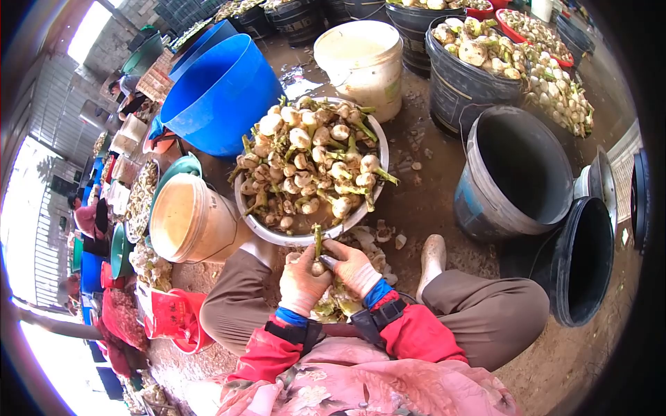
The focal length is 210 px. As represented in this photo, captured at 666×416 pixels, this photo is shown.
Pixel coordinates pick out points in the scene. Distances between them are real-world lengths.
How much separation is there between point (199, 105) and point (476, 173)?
0.90 metres

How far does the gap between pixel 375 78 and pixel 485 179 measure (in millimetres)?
481

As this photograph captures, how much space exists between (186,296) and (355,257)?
63.6 centimetres

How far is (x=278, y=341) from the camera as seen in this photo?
0.30 meters

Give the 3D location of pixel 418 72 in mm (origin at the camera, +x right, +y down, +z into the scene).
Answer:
(487, -675, 868)

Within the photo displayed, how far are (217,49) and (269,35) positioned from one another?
0.80 m

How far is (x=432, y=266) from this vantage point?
552 millimetres

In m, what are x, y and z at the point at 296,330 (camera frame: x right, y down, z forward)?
(-0.051, 0.238, 0.341)

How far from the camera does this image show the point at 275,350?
29.9 cm

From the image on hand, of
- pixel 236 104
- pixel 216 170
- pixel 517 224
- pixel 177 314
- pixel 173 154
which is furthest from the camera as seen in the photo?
pixel 173 154

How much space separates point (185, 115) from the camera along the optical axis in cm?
65.4

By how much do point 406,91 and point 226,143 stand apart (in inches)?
34.51

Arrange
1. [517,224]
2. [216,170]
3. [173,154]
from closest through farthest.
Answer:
[517,224] < [216,170] < [173,154]

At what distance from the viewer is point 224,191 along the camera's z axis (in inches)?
45.38

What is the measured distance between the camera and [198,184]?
0.59 m

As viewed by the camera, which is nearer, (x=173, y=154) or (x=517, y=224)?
(x=517, y=224)

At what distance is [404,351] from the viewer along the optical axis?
279 millimetres

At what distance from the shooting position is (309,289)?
36.4 cm

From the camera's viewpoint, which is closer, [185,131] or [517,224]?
[517,224]

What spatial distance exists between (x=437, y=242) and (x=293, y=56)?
1.72 m

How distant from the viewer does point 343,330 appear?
1.573ft

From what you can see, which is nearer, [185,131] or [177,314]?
[177,314]

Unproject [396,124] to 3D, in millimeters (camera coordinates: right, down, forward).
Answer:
(311, -335, 834)
